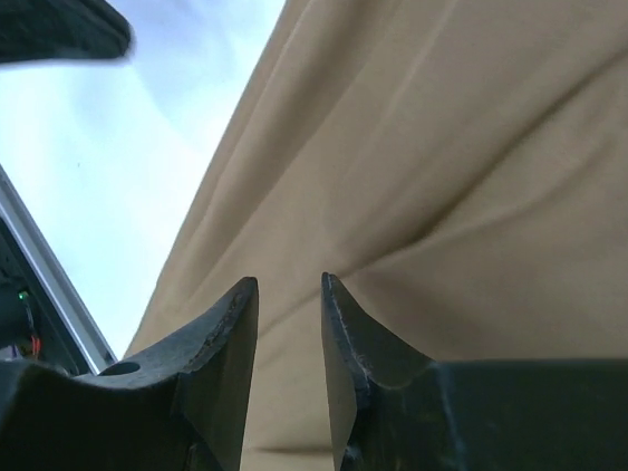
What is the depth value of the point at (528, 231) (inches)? 6.1 in.
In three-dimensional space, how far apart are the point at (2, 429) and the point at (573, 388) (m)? 0.041 m.
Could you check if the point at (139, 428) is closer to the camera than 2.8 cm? No.
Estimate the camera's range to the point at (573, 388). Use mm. 33 mm.
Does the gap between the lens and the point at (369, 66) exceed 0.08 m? Yes.
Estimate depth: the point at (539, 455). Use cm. 3.0 cm.
